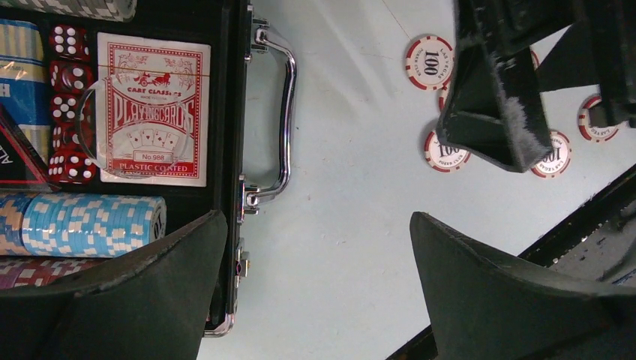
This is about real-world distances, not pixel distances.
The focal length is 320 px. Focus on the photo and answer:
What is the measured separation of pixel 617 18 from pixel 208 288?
18.0 centimetres

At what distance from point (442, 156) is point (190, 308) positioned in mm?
216

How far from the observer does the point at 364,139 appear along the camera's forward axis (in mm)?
250

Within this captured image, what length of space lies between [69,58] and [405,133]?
23.0 centimetres

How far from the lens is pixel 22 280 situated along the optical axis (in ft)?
0.615

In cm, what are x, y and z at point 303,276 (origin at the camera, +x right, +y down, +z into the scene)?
(-1.4, 7.7, 26.0)

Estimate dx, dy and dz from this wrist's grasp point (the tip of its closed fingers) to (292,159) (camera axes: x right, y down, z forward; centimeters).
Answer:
(-1.8, -3.4, 9.5)

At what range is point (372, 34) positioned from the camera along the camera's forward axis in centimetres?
23.9

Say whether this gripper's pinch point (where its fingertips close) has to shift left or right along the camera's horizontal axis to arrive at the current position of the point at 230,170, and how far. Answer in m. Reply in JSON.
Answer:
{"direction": "left", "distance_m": 0.054}

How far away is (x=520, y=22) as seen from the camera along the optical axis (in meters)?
0.121

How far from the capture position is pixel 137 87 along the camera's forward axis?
7.64 inches

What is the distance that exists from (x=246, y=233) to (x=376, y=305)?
127 millimetres

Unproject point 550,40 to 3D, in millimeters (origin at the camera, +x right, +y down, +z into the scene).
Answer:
(188, -114, 261)

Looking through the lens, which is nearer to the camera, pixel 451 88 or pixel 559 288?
pixel 559 288

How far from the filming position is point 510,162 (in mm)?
151

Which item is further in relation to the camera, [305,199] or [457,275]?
[305,199]

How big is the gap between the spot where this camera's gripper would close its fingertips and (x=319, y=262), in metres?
0.121

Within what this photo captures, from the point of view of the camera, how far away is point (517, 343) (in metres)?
0.068

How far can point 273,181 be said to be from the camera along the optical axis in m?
0.244

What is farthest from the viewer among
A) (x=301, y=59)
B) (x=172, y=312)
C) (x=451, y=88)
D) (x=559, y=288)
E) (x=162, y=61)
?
(x=301, y=59)

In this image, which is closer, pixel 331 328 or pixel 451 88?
pixel 451 88

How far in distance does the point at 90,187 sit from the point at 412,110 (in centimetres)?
23.1

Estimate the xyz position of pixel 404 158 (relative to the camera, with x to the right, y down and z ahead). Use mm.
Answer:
(67, -18, 257)

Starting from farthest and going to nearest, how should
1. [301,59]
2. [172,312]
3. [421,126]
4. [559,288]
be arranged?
1. [421,126]
2. [301,59]
3. [172,312]
4. [559,288]

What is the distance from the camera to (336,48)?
0.237m

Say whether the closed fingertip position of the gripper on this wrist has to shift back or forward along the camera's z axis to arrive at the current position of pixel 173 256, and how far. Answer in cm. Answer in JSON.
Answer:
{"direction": "back", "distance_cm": 5.2}

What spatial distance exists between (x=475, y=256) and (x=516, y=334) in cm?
2.5
